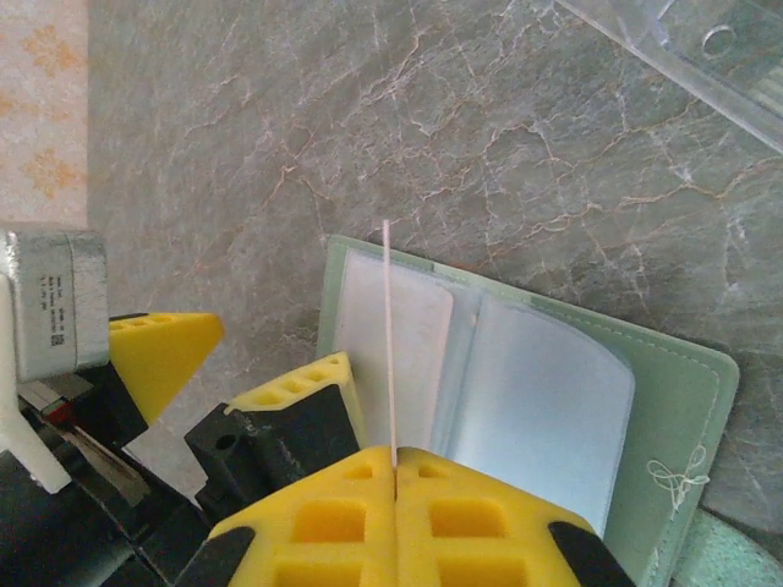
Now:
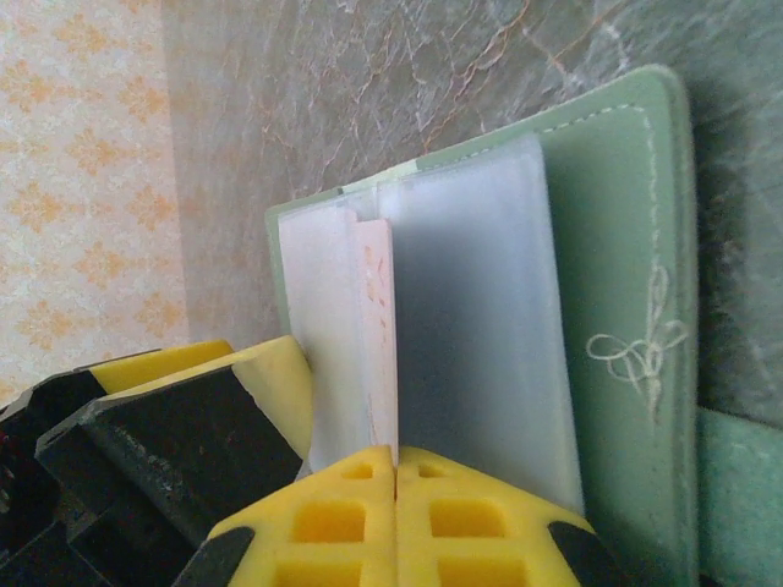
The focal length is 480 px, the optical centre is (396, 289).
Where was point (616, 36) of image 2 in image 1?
[639, 254]
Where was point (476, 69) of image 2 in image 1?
[543, 228]
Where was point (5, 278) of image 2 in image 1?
out of view
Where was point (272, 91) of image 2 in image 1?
[305, 142]
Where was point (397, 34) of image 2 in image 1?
[474, 174]
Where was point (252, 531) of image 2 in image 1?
on the gripper
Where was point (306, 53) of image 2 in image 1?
[363, 135]
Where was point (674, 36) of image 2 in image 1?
[669, 268]
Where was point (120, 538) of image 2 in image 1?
hidden
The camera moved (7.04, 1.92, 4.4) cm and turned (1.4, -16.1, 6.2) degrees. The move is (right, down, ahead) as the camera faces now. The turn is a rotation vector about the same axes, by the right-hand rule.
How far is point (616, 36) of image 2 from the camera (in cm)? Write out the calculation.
Same point in image 1: (639, 254)
Lens distortion: small
Corrected for the turn = (639, 254) rotated by (-1.4, 16.1, -6.2) degrees = (835, 220)
Parallax in x = 835 - 616 = 219 px
Pixels from centre = 835 - 396 = 439 px
Depth = (focal length * move right - pixels from centre * move ahead) / parallax = (480 * 7.04 - 439 * 4.4) / 219 = (3379.2 - 1931.6) / 219 = 1447.6 / 219 = 6.6 cm
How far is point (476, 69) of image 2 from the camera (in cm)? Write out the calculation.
Same point in image 1: (543, 228)
Lens distortion: small
Corrected for the turn = (543, 228) rotated by (-1.4, 16.1, -6.2) degrees = (700, 207)
Parallax in x = 700 - 476 = 224 px
Pixels from centre = 700 - 396 = 304 px
Depth = (focal length * move right - pixels from centre * move ahead) / parallax = (480 * 7.04 - 304 * 4.4) / 224 = (3379.2 - 1337.6) / 224 = 2041.6 / 224 = 9.1 cm
